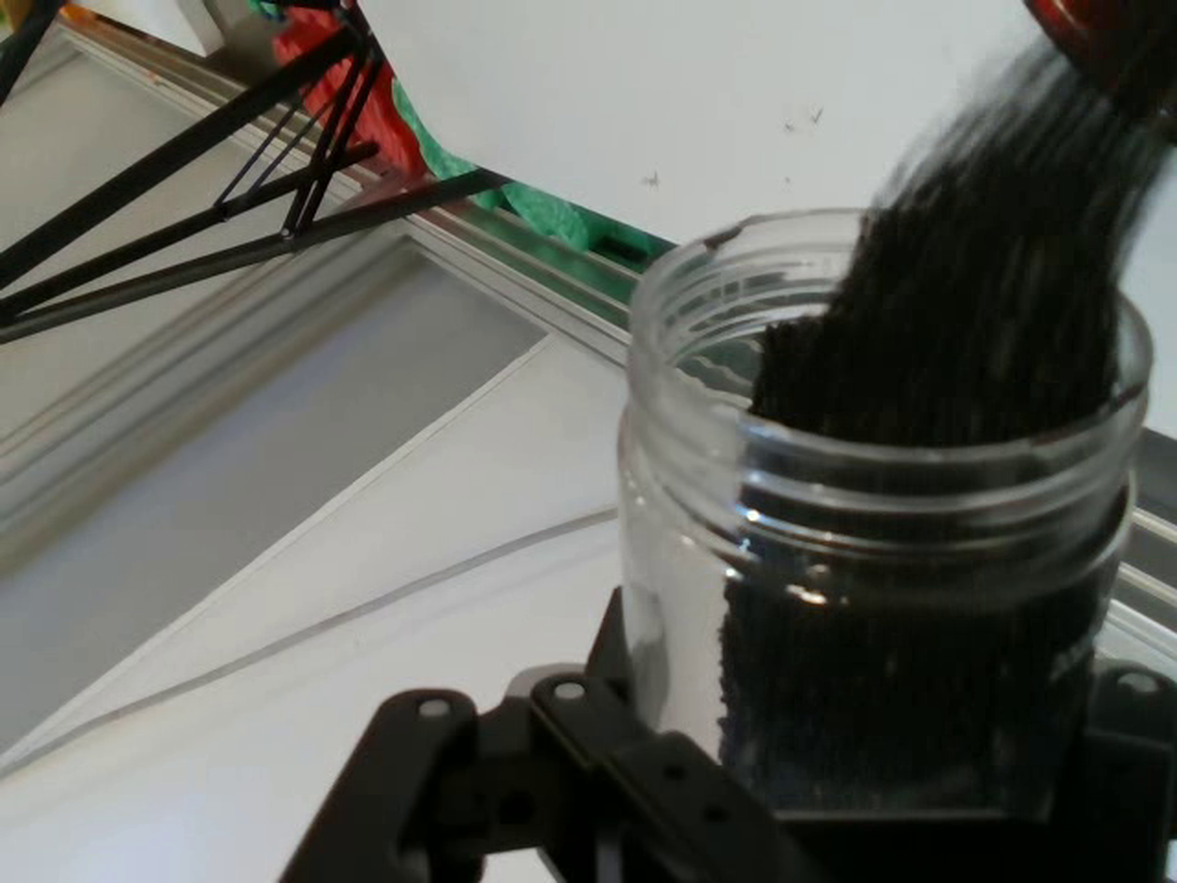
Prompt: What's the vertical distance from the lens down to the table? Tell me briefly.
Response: The camera is 230 mm above the table.

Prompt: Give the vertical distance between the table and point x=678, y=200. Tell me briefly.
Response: Relative to the table, the height of point x=678, y=200 is 0 mm.

